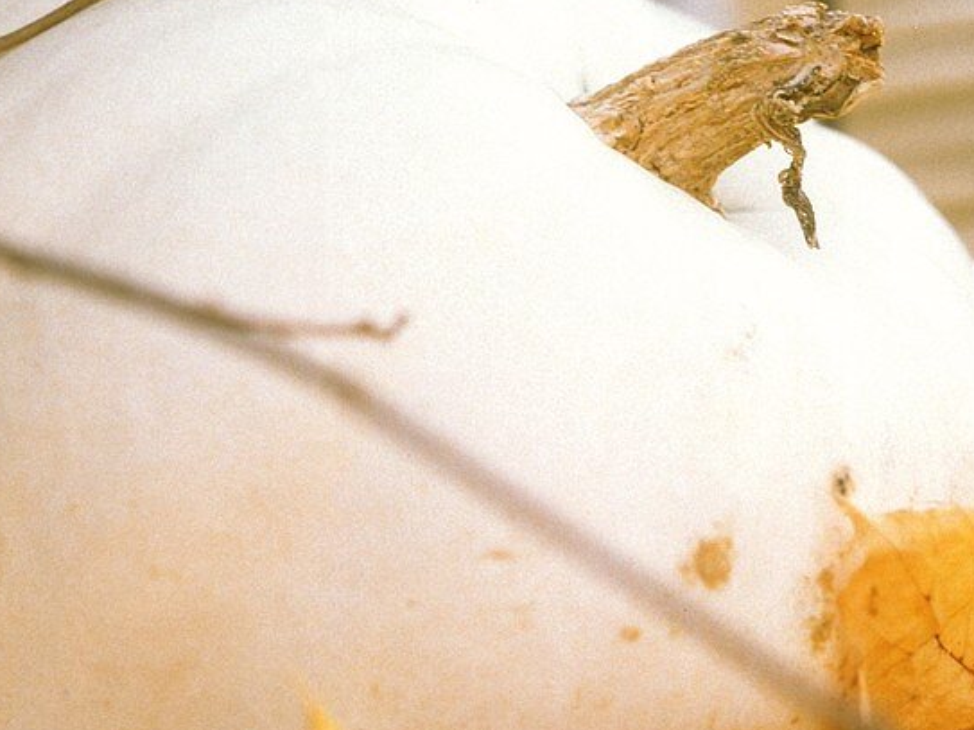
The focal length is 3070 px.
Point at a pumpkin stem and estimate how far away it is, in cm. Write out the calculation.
Location: (741, 99)
Edge pixels: (610, 142), (879, 47)
Size in pixels = √((879 − 610)² + (142 − 47)²) = 285 px
Physical size ≈ 7.1 cm
Depth = focal length × physical size ÷ size in pixels = 3070 × 7.1 ÷ 285 = 76.5 cm
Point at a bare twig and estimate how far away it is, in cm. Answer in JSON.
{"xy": [404, 436], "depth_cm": 51.0}
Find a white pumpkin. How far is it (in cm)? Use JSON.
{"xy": [307, 515], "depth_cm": 69.6}
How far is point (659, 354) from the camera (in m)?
0.719
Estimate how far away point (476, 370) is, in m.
0.696
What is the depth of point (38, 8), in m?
0.787
